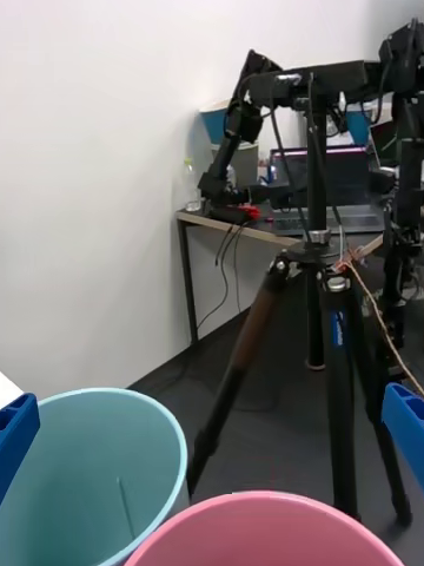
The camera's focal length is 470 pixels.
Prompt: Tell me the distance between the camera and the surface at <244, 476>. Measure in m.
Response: Looks like 1.52m.

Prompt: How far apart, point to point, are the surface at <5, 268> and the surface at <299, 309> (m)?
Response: 1.50m

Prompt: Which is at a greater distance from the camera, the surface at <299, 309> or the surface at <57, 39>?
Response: It's the surface at <299, 309>.

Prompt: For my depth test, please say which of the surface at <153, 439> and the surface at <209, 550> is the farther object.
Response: That's the surface at <153, 439>.

